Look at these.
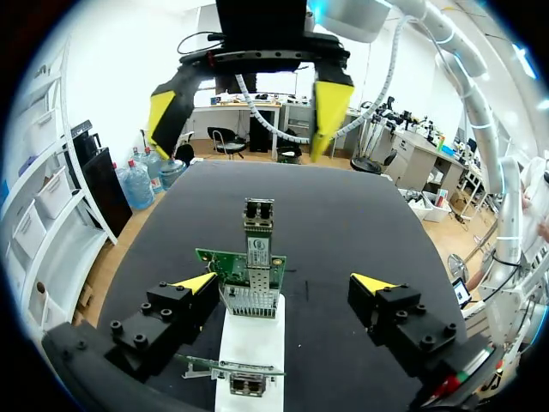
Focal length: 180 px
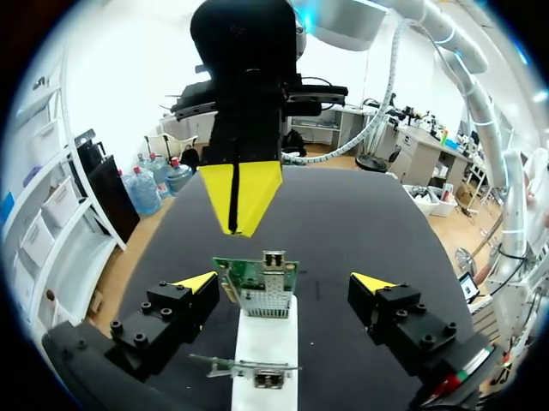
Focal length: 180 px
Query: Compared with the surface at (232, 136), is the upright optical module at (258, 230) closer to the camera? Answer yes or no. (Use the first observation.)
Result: Yes
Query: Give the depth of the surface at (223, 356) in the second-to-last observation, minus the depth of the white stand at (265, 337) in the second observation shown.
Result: -0.1 feet
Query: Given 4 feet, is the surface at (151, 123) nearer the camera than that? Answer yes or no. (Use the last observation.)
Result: No
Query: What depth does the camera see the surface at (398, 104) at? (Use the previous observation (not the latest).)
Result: 6.8 feet
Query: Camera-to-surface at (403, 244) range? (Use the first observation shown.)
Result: 1.1 feet
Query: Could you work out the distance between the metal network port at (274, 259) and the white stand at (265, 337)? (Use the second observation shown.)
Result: 0.5 feet
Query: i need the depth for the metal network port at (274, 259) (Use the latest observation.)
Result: 0.4 feet
